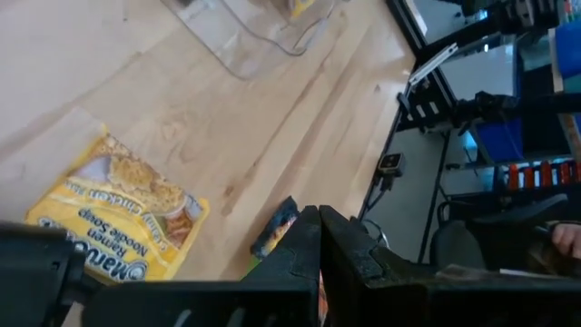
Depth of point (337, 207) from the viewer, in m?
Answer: Roughly 0.516 m
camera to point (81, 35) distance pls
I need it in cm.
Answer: Roughly 29.2 cm
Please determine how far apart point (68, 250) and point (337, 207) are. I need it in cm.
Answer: Roughly 41.1 cm
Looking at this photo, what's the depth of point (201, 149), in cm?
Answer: Roughly 36.1 cm
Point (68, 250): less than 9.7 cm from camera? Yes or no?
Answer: No
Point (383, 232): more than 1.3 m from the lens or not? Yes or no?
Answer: Yes
